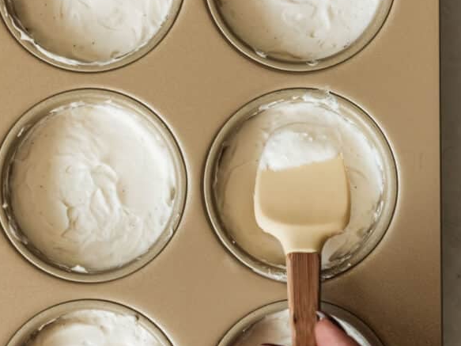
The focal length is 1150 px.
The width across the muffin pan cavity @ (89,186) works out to 7.5 centimetres.
